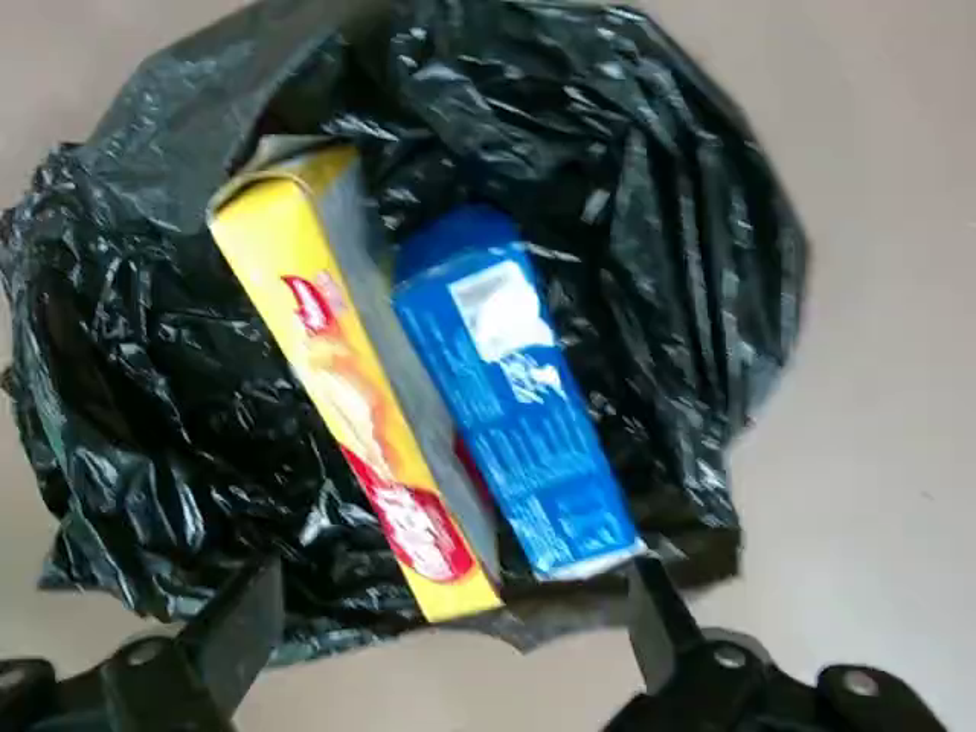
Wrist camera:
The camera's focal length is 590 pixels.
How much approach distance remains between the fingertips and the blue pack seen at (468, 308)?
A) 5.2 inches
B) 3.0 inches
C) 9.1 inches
B

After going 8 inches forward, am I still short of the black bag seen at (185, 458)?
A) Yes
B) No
B

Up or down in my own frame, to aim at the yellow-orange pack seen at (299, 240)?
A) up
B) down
A

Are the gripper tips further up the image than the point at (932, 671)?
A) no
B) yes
B

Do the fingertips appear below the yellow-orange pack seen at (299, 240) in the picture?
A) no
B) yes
B

